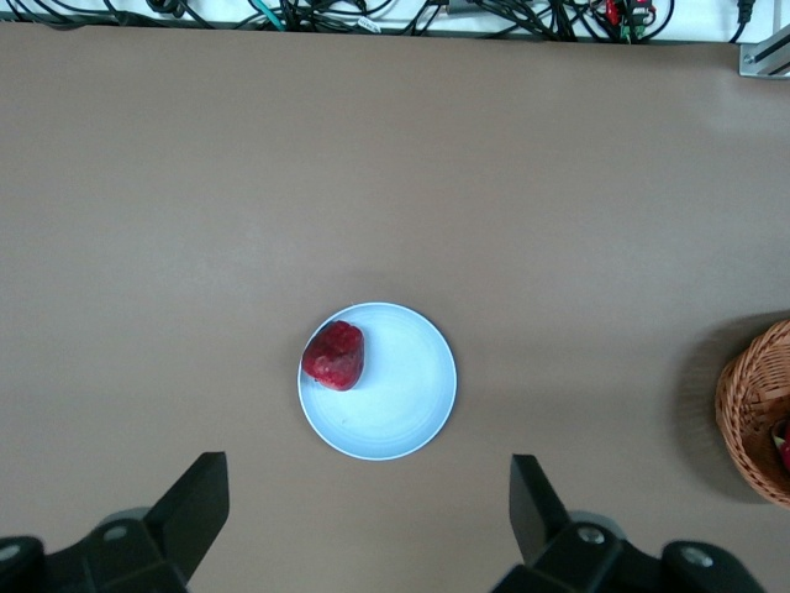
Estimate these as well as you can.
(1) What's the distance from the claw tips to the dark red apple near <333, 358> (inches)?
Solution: 15.1 inches
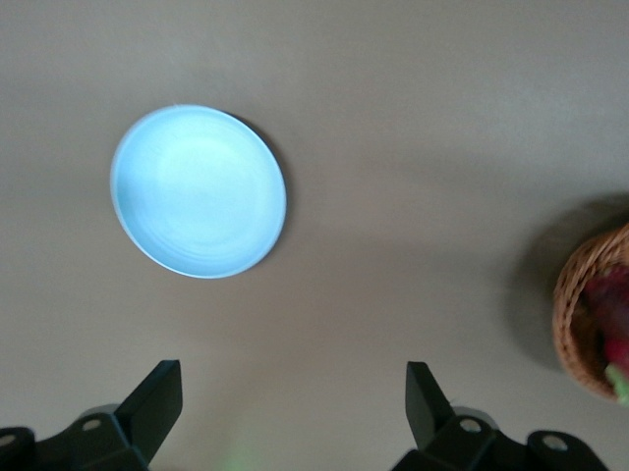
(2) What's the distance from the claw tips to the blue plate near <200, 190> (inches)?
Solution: 13.2 inches
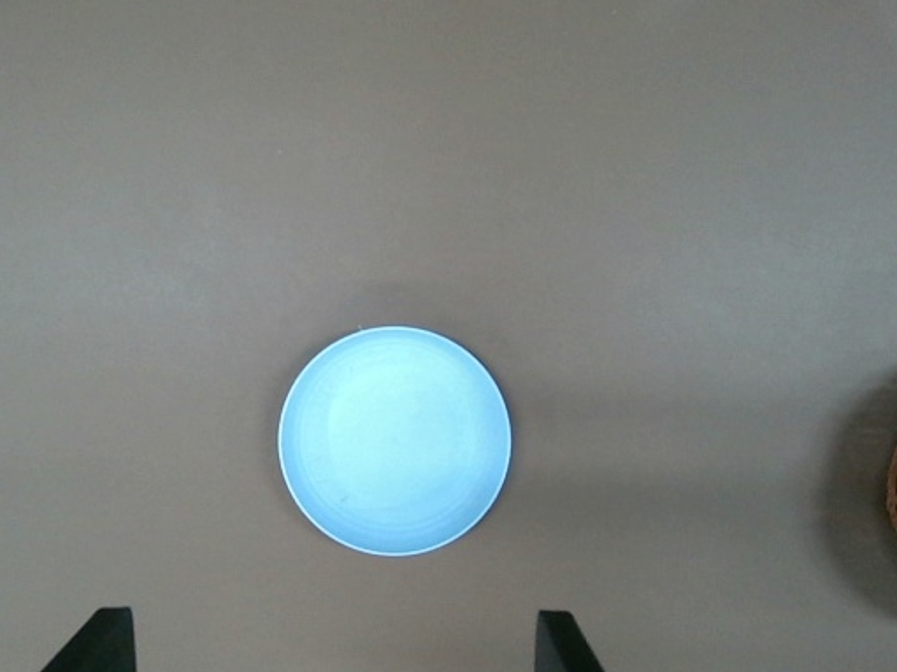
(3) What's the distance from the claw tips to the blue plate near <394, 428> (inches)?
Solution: 17.3 inches
